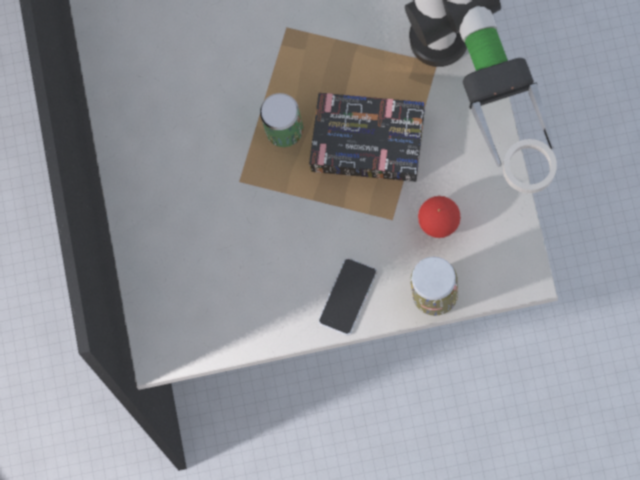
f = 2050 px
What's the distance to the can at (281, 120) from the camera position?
Around 3.87 metres
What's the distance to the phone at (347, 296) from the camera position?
Around 3.87 metres
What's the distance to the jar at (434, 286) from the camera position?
Around 3.74 metres
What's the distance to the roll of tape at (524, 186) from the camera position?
Around 3.73 metres
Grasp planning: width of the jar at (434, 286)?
Around 0.08 metres
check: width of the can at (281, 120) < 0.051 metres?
Nope
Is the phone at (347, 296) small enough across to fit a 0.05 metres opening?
Nope
